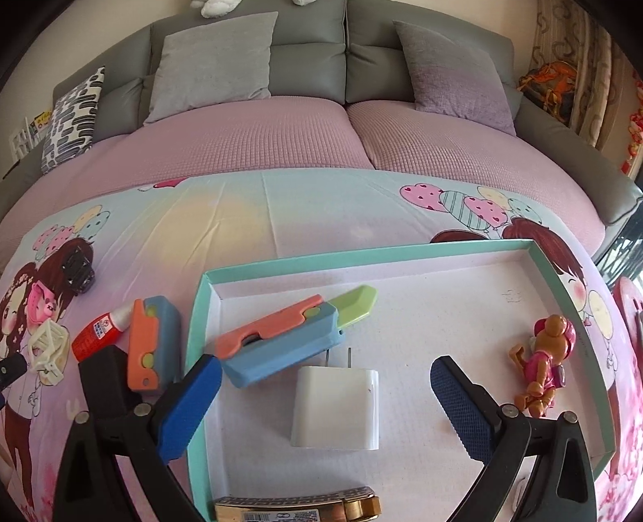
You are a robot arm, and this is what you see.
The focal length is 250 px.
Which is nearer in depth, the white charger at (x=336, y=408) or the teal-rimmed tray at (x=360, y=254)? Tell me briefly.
That would be the white charger.
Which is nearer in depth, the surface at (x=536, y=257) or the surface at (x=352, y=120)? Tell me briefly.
That would be the surface at (x=536, y=257).
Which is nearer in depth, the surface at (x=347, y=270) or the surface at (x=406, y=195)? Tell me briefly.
That would be the surface at (x=347, y=270).
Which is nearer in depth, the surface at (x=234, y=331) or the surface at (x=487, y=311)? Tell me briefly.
That would be the surface at (x=234, y=331).
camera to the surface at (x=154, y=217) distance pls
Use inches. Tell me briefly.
It's 9.2 inches away.
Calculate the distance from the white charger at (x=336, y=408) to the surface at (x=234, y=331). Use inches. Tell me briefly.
2.8 inches or so.
